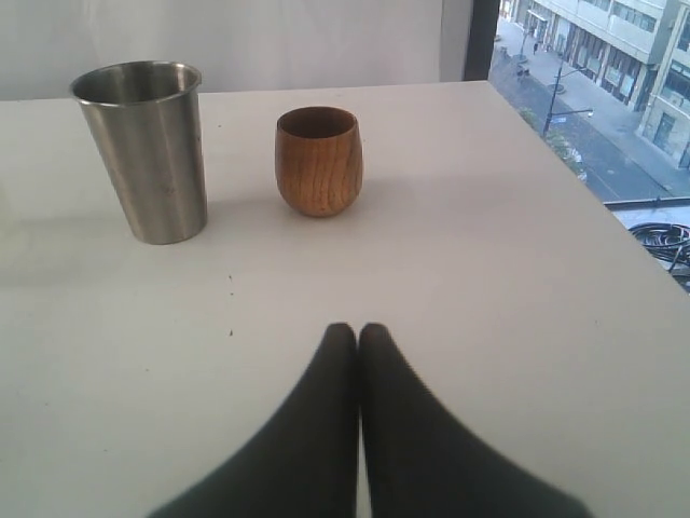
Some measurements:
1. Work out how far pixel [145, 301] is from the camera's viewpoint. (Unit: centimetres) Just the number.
39.1
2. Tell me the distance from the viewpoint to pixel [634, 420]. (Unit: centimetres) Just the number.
31.3
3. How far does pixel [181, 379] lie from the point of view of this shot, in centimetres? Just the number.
33.3
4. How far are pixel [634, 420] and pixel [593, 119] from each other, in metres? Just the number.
2.045
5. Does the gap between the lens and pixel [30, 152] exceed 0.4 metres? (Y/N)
Y
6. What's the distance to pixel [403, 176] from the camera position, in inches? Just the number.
21.7
